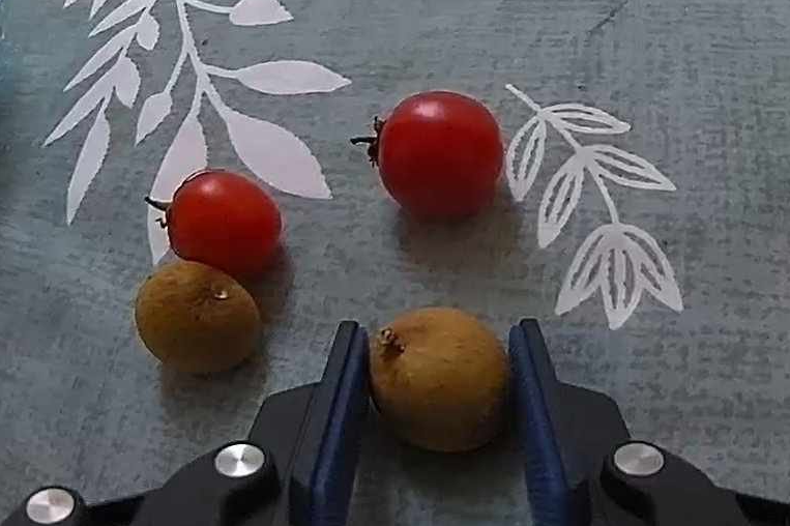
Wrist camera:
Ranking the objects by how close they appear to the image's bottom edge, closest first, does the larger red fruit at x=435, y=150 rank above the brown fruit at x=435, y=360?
no
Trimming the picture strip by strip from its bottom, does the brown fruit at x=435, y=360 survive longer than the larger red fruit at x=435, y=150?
no
